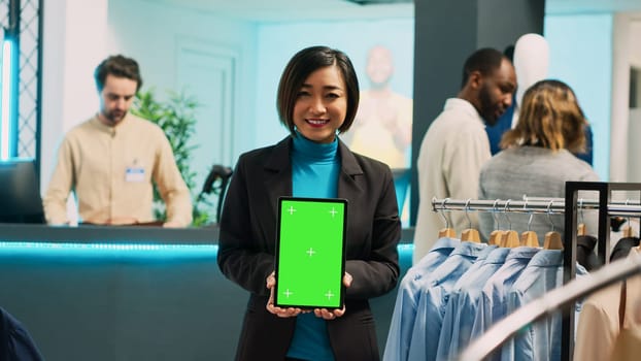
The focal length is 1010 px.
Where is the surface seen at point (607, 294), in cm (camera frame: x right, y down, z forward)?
(53, 21, 188)

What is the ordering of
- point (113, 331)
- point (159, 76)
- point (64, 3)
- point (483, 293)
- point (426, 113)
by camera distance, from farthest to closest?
point (159, 76) > point (64, 3) > point (426, 113) > point (113, 331) > point (483, 293)

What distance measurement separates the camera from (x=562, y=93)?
3.31 metres

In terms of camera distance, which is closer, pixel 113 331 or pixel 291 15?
pixel 113 331

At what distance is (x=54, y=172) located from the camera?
16.6ft

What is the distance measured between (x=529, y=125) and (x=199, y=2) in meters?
7.50

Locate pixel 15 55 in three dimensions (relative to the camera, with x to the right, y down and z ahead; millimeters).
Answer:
(-2203, -906, 7309)

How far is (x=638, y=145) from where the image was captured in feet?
33.3

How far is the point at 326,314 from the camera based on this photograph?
202 cm

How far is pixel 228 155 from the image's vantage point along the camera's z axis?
458 inches

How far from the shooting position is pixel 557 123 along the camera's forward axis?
3283 mm

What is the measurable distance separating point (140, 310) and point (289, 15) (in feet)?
26.2

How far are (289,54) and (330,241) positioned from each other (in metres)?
10.3

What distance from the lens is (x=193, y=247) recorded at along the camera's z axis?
13.5 ft

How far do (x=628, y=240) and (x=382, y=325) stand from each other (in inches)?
82.8

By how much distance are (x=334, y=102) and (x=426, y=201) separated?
5.83ft

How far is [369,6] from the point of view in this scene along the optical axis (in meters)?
10.7

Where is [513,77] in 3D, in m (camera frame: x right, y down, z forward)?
(0.79, -0.42, 4.12)

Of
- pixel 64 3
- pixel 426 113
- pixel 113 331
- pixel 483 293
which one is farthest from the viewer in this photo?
pixel 64 3

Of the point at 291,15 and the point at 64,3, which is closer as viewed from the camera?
the point at 64,3

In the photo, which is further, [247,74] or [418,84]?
[247,74]

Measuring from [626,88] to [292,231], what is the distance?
8.77 metres

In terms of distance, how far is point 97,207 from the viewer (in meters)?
5.17
